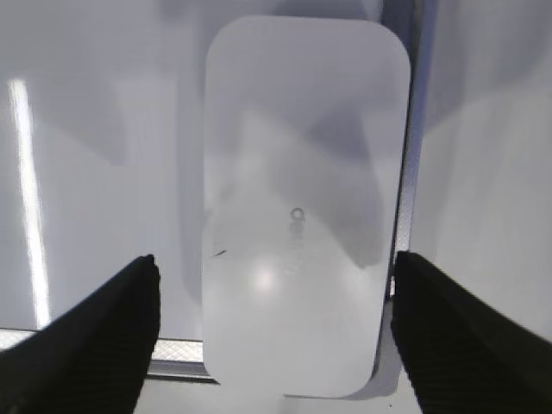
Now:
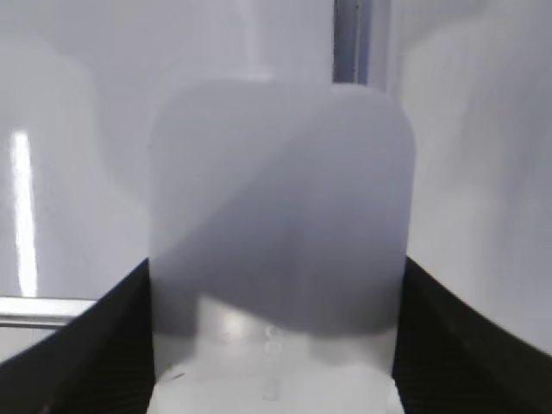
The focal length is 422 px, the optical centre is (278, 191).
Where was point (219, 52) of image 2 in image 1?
out of view
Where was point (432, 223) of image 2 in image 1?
[503, 231]
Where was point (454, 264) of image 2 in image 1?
[528, 284]
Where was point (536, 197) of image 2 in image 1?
out of view
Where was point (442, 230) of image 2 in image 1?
[516, 241]
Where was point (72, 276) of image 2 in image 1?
[25, 289]
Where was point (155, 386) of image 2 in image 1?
moved
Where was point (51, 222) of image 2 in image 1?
out of view
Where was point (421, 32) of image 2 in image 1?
out of view
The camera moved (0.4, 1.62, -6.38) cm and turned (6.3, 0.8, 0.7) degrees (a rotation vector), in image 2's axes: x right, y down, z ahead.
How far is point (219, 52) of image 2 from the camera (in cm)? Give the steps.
In image 1: out of view, so can't triangulate
Estimated depth ≈ 22.1 cm
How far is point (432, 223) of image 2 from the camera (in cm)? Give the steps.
In image 1: (503, 231)
Lens distortion: small
With the camera's turn undone = (503, 231) rotated by (-6.3, -0.8, -0.7) degrees = (500, 275)
Shift in x = 500 - 432 = 68 px
Pixels from centre = 500 - 278 = 222 px
Depth = (focal length · move right - pixels from centre · move ahead) / shift = (422 · 0.4 - 222 · (-6.38)) / 68 = (168.8 - (-1416.36)) / 68 = 1585.16 / 68 = 23.3 cm
